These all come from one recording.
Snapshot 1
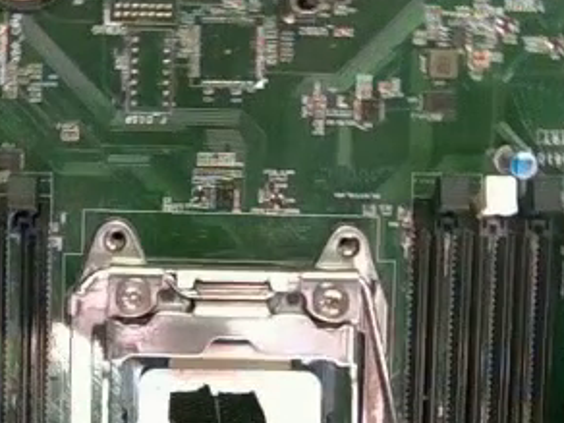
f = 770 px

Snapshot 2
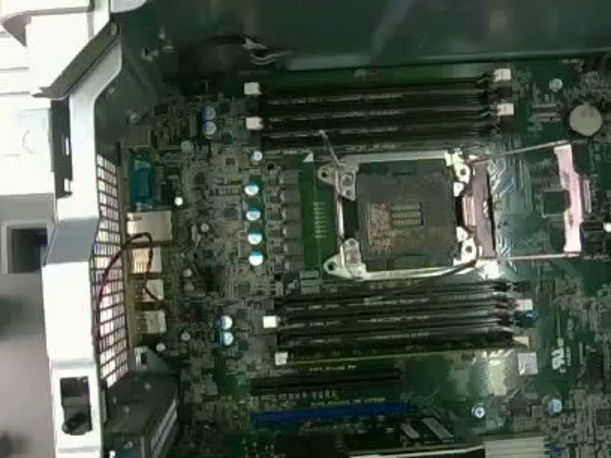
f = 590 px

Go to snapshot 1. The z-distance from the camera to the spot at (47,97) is 177 millimetres.
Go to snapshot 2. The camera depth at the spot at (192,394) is 349 millimetres.
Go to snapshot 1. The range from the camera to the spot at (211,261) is 187 millimetres.
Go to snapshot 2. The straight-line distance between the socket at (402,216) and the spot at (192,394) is 165 millimetres.
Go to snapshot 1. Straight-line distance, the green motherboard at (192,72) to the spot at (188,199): 31 millimetres.
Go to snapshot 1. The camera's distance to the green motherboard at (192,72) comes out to 181 millimetres.
